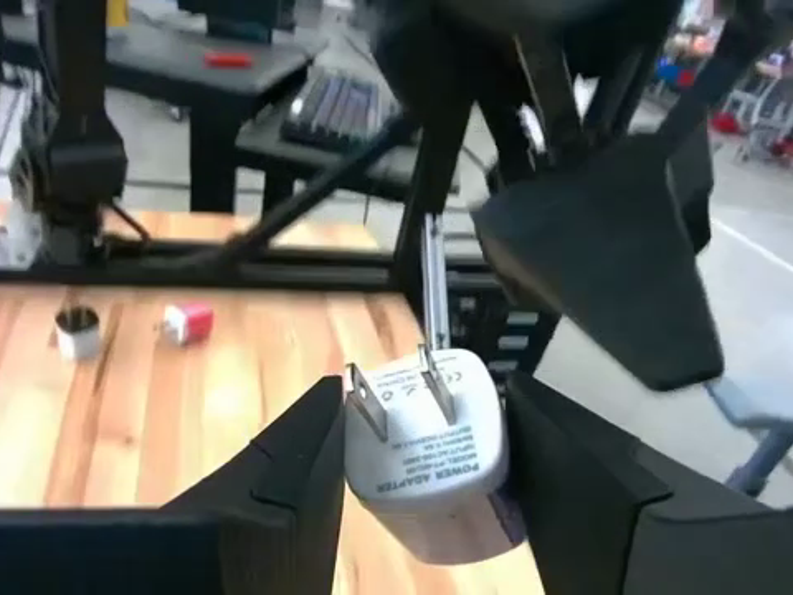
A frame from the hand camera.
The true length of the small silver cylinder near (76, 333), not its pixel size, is 48 millimetres.
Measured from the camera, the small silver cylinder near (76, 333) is 444 millimetres away.
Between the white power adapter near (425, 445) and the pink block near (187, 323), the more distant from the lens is the pink block.
